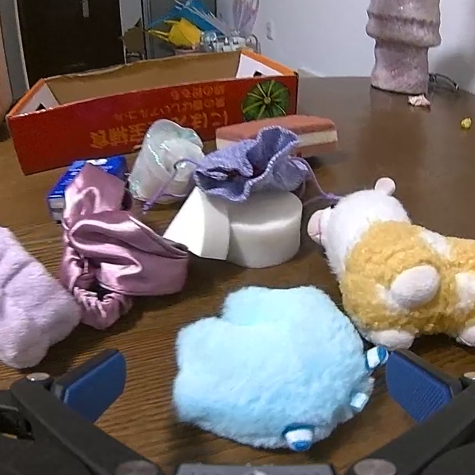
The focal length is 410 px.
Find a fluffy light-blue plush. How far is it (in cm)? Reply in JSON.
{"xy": [273, 371], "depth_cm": 15.4}
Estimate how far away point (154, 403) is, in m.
0.18
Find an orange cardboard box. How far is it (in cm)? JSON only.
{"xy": [93, 114], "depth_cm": 38.6}
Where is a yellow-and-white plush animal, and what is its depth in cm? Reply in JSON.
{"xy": [410, 279], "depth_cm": 17.2}
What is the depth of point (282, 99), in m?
0.44
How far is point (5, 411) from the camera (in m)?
0.08
